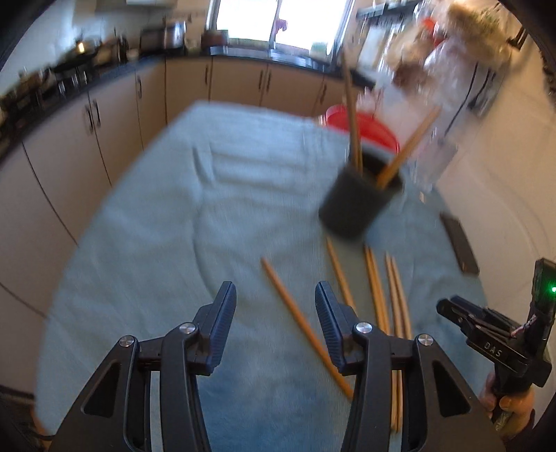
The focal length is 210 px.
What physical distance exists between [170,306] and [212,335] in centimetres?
13.1

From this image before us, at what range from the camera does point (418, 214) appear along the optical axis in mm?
371

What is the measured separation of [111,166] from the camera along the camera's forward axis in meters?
0.850

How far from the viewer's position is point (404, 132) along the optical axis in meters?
0.789

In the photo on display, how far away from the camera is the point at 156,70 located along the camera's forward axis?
910mm

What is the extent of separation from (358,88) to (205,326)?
1525mm

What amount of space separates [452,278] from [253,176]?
393 millimetres

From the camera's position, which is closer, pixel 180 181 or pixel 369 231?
pixel 180 181

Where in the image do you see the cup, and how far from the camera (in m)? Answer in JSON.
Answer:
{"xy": [358, 198], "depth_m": 0.224}

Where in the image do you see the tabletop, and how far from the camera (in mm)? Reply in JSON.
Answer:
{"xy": [156, 222], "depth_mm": 228}

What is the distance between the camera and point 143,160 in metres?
0.290

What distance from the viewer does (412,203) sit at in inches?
15.26

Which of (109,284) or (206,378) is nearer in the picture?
(206,378)

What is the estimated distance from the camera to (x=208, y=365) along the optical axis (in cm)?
6.3

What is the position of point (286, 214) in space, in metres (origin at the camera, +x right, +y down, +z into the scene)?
(0.014, -0.024, 0.283)

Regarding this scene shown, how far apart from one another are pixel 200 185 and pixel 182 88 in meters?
1.381

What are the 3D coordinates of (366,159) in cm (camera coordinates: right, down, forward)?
(11.5, -9.2, 24.6)

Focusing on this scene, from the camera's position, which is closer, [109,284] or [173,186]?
[109,284]

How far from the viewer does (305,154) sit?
0.395 meters
